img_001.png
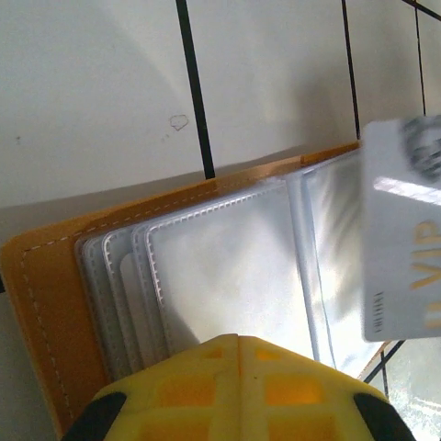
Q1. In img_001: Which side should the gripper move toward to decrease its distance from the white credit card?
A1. right

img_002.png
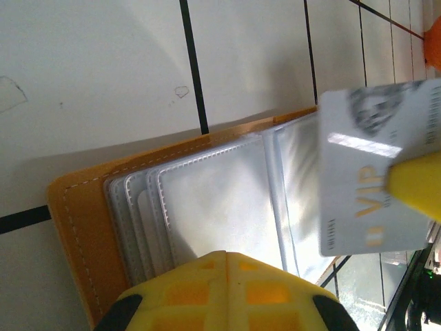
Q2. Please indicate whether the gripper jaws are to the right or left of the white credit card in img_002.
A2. left

